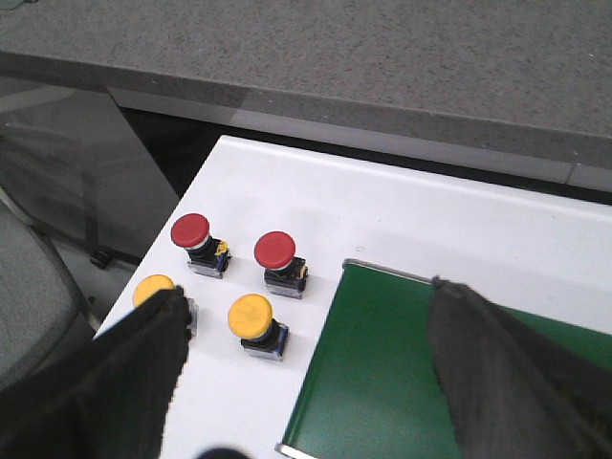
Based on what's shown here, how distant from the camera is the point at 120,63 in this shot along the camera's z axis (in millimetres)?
600

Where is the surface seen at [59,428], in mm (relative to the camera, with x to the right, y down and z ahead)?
(-30, 27, 58)

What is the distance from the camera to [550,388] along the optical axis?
0.067 meters

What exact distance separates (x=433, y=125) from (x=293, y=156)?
0.183 meters

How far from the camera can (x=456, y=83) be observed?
1.570 feet

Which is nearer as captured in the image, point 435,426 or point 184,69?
point 435,426

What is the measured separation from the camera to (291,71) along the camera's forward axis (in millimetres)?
534

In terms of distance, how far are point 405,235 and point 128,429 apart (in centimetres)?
43.5

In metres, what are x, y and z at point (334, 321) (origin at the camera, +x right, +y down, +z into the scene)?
(0.022, 0.090, 0.381)

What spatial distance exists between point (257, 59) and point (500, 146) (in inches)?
11.37

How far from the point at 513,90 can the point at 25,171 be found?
1.020 m

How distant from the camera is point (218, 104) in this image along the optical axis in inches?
22.83

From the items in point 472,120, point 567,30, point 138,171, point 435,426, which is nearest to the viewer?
point 435,426

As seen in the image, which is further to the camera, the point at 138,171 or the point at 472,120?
the point at 138,171

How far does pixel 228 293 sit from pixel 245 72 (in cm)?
25.3

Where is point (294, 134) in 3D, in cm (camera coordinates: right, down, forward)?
(-1.6, -9.4, 58.3)

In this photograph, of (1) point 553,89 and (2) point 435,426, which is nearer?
(2) point 435,426

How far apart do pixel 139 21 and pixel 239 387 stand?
0.505 meters

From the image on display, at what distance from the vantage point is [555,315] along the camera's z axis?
1.385 ft

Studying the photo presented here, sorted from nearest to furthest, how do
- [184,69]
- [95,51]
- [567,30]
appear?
[567,30]
[184,69]
[95,51]

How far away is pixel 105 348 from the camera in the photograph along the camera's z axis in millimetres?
81

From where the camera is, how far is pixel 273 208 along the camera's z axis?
543mm

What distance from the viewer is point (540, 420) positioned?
68mm
